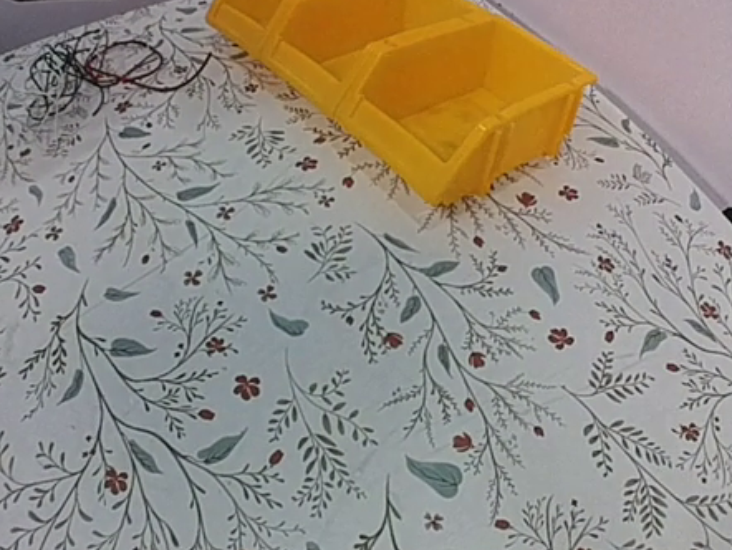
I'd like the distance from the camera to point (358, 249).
39.2 cm
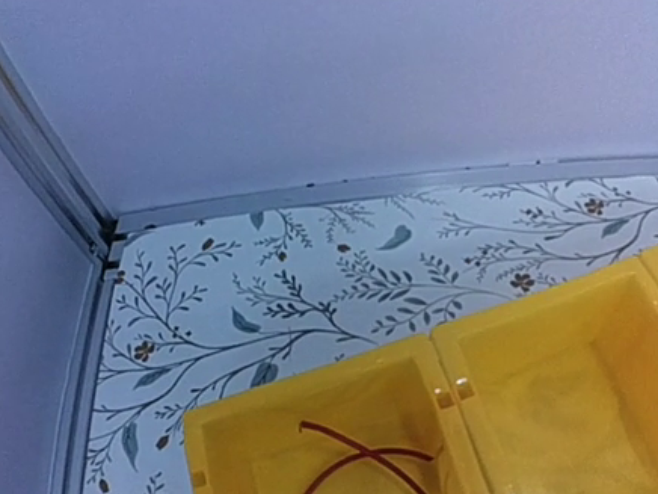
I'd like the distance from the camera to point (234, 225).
38.8 cm
